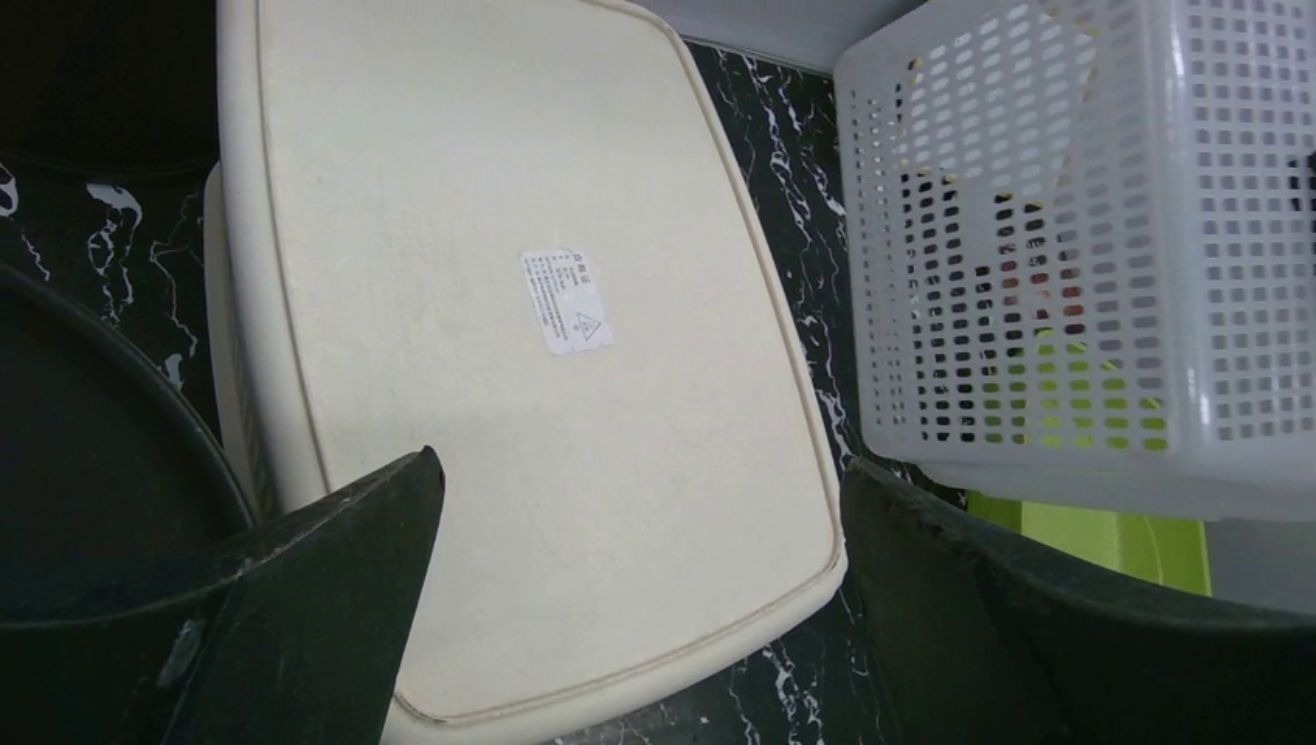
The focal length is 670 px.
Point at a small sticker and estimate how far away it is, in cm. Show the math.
Location: (559, 278)
Opposite edges: (552, 251), (582, 352)
Span in the image = √((582 - 552)² + (352 - 251)²) = 105 px
True span ≈ 4.7 cm
Distance = focal length · true span / span in the image = 670 · 4.7 / 105 = 30.0 cm
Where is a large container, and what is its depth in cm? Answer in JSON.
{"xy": [495, 291], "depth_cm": 27.2}
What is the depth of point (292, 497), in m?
0.217
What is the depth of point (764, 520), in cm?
29.8
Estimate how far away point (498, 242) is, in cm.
28.0
